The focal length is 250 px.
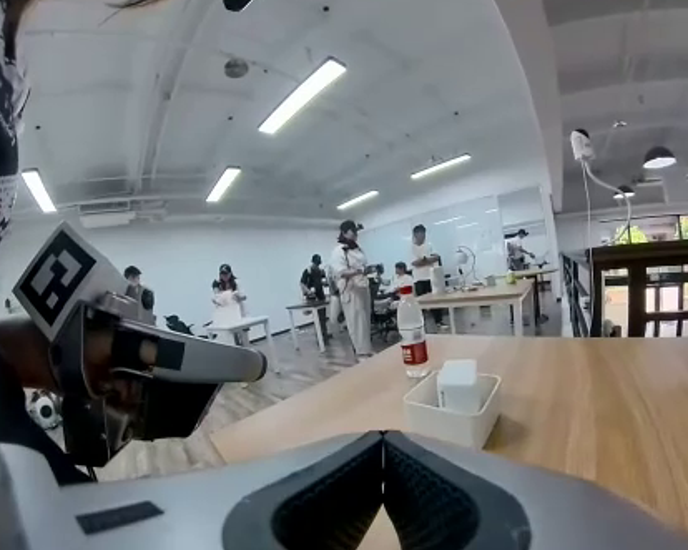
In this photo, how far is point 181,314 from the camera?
4.303 m

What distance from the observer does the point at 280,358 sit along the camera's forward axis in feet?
12.601

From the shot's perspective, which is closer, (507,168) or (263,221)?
(507,168)

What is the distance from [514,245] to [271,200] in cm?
535.8

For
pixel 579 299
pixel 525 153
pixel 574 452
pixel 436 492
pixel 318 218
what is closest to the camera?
pixel 436 492

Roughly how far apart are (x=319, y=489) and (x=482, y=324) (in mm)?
3997

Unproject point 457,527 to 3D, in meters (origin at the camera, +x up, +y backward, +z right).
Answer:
(-0.073, -0.046, 0.030)

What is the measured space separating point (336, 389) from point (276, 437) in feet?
0.686

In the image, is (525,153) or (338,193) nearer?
(525,153)

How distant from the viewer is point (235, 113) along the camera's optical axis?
3.178 metres

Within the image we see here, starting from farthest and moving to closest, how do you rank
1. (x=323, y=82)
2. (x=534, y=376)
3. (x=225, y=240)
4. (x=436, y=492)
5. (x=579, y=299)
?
1. (x=225, y=240)
2. (x=323, y=82)
3. (x=579, y=299)
4. (x=534, y=376)
5. (x=436, y=492)

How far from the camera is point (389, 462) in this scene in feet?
0.270

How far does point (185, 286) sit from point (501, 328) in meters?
5.420

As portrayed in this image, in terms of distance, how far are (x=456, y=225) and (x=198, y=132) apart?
15.753ft

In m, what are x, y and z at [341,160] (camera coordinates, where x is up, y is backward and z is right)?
(2.344, -5.038, -0.091)

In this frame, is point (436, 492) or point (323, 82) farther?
point (323, 82)

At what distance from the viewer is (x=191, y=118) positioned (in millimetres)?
3002

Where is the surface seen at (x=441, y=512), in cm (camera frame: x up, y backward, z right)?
(-7.5, -5.4, 2.8)

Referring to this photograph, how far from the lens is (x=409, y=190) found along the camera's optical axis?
18.319 ft

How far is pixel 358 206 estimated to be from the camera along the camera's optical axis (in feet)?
21.437

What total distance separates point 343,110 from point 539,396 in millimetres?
4206

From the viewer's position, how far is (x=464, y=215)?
187.64 inches

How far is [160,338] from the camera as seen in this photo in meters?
0.143
